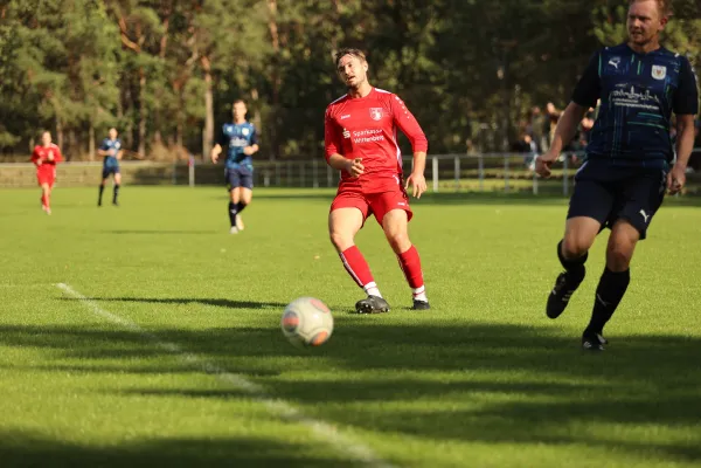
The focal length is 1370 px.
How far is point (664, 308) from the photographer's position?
36.1ft

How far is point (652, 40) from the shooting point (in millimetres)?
8078

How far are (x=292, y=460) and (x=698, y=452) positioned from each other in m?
1.61

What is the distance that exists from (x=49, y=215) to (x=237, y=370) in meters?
25.3

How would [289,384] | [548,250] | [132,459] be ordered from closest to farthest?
[132,459]
[289,384]
[548,250]

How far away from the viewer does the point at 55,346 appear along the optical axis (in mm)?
8914

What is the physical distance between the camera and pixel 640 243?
63.4 ft

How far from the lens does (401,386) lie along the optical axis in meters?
7.04

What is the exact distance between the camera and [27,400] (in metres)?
6.79

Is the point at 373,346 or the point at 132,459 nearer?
the point at 132,459

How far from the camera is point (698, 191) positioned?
41.0 meters

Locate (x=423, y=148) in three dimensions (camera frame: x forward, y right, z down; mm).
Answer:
(10883, 581, -684)

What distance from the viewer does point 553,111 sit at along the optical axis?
36.6 meters

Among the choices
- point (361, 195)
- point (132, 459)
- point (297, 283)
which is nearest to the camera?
point (132, 459)

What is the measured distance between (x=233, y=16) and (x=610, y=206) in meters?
72.7

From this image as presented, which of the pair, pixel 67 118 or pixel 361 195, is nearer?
pixel 361 195

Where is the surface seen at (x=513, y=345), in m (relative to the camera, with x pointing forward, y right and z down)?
(8.75, 1.04, 0.71)

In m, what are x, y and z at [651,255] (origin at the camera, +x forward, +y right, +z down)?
(17.20, 3.79, 0.27)

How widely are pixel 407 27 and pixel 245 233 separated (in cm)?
5752

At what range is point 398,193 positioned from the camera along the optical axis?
10844 millimetres

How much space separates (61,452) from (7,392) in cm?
163

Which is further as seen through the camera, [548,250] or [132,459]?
[548,250]

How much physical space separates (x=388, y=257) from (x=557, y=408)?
11182 mm
